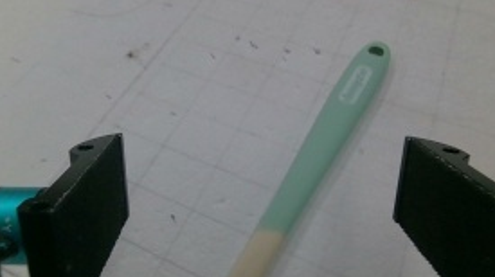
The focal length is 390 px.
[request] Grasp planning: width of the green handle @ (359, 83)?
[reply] 1.4 cm
